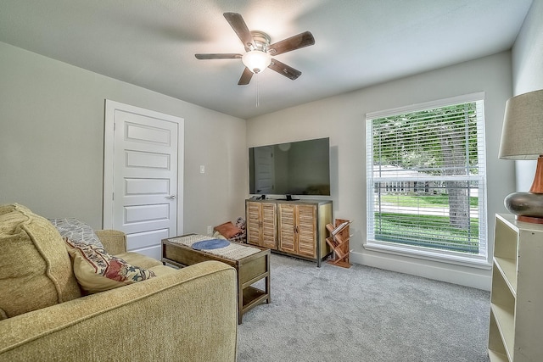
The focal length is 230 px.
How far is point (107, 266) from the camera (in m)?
0.820
